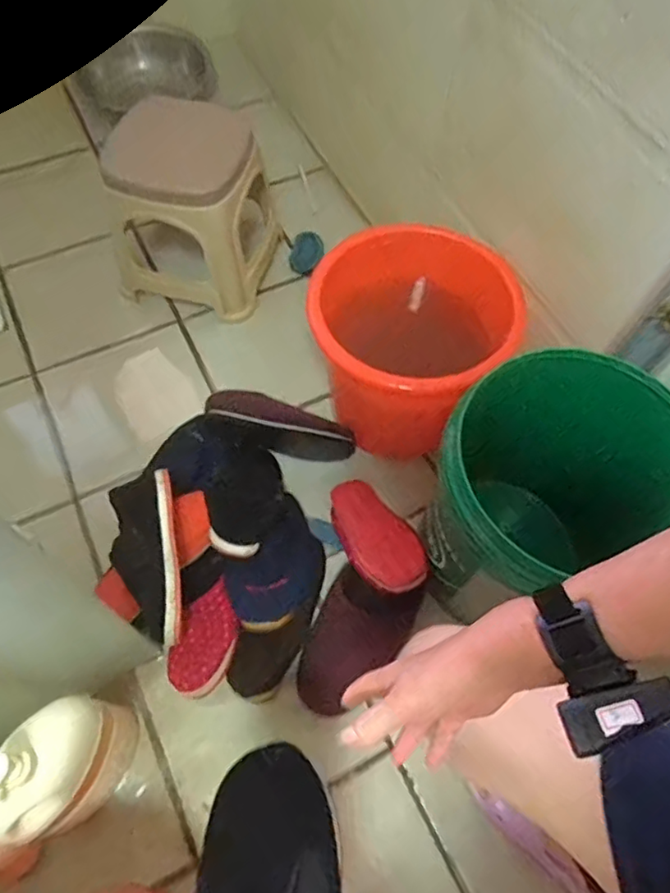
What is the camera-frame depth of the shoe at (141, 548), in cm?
84.0
